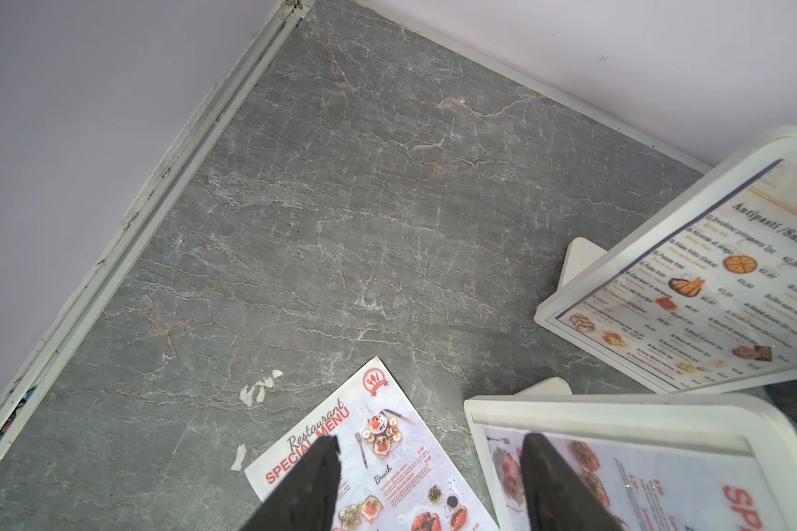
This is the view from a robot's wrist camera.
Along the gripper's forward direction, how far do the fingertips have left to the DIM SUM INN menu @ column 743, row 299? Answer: The DIM SUM INN menu @ column 743, row 299 is 121mm ahead.
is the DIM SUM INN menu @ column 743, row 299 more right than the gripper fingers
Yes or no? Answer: yes
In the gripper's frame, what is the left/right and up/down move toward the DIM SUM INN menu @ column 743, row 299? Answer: It's 216mm to the right and 22mm down in the gripper's frame.
